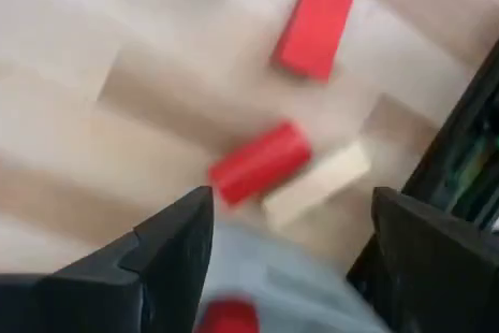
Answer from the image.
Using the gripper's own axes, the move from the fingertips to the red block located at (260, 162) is 0.015 m left, 0.029 m down and 0.095 m forward.
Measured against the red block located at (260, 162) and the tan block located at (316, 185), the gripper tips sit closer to the red block.
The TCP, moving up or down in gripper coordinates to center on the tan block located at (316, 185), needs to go 0.054 m down.
